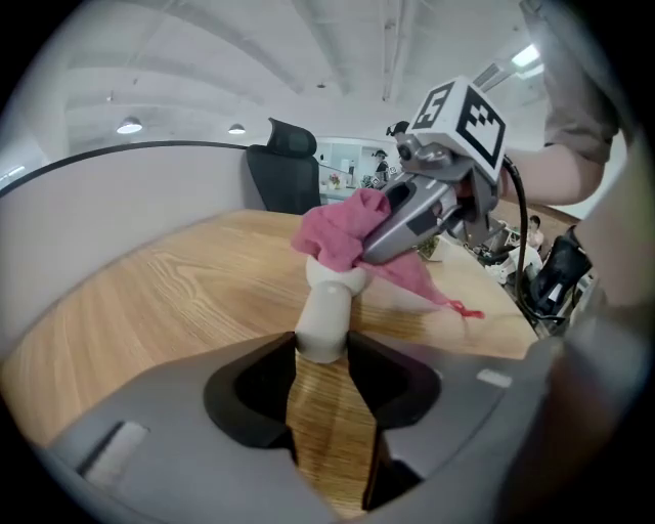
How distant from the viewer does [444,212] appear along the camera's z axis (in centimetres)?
11.3

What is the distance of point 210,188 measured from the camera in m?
0.433

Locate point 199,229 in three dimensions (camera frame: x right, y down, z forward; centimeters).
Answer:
(-33.7, -8.1, 34.7)

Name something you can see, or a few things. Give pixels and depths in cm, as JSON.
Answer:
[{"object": "handle", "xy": [324, 313], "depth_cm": 11.2}, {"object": "cloth", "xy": [343, 232], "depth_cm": 13.8}]

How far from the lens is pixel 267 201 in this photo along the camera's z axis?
24.91 inches

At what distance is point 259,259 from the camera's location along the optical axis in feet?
0.810

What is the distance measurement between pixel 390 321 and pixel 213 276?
0.242 meters

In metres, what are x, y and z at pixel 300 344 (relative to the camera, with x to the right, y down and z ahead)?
(-0.017, 0.061, 0.101)

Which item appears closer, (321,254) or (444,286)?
(321,254)

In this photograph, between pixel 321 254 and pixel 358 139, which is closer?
pixel 321 254

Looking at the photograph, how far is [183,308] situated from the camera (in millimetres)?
140

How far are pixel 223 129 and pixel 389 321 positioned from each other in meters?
7.191

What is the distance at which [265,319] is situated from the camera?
0.485 ft

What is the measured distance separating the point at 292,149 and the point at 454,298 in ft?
2.941

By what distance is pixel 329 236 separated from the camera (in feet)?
0.450

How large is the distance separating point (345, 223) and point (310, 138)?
0.890m

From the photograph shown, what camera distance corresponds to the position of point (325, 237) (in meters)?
0.137

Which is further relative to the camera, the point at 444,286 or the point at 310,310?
the point at 444,286
